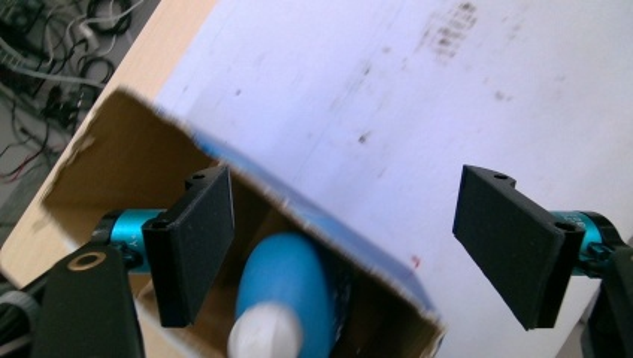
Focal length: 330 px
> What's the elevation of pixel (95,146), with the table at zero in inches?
It's 6.0 inches up.
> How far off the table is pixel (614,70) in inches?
It's 0.0 inches up.
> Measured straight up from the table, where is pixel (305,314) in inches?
Its height is 6.7 inches.
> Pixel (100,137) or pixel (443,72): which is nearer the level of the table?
It's pixel (443,72).
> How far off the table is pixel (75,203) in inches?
Its height is 5.5 inches.
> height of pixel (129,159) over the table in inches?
Its height is 4.6 inches.
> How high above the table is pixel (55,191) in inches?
Its height is 6.3 inches.
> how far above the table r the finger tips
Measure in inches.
The tips are 9.0 inches up.
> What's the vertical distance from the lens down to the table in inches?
It's 13.5 inches up.
